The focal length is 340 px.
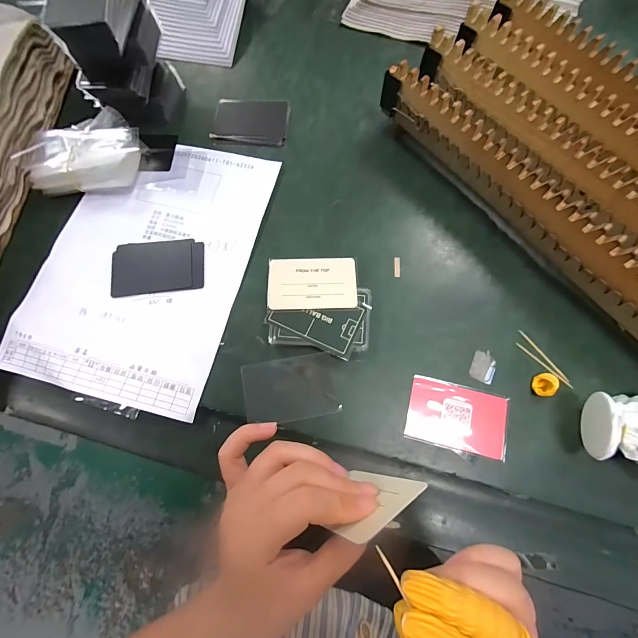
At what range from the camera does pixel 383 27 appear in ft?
1.44

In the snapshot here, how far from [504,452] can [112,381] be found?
360 millimetres

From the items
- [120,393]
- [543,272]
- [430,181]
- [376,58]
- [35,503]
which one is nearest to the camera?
[120,393]

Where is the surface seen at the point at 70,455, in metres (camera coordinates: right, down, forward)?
(-0.751, 0.412, 1.028)

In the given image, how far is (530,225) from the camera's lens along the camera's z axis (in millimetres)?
324

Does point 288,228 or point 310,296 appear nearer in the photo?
point 310,296

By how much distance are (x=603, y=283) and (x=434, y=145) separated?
0.21m

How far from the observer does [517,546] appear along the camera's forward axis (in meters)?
0.29

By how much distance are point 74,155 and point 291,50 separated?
11.81 inches

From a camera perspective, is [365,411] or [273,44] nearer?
[365,411]

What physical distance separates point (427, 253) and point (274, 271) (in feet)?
0.53

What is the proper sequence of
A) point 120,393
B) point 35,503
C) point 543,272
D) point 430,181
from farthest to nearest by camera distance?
point 35,503 → point 430,181 → point 543,272 → point 120,393

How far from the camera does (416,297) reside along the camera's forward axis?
13.46 inches

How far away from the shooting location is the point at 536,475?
296mm

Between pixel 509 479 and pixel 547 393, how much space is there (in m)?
0.08

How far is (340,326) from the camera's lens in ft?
1.04

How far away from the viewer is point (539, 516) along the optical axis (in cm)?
29.2

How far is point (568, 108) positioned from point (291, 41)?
13.67 inches

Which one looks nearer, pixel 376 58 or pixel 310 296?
pixel 310 296

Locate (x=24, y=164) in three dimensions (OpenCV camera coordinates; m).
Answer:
(-0.322, -0.168, 0.371)

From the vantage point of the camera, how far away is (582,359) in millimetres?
319

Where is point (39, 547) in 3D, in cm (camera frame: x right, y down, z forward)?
(-78.4, 64.1, 95.4)

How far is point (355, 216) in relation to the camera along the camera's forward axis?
14.51 inches
